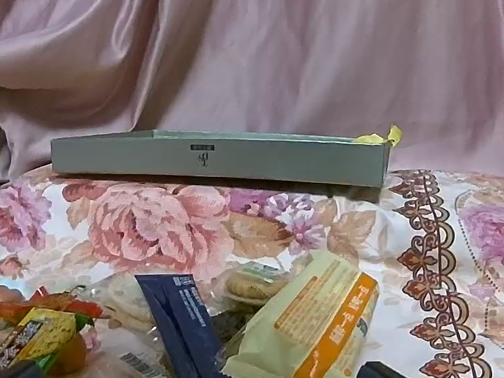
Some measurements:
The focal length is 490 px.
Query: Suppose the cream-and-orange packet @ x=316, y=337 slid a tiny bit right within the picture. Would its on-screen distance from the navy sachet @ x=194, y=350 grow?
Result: yes
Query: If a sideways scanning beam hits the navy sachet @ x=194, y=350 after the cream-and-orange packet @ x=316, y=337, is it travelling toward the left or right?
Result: left
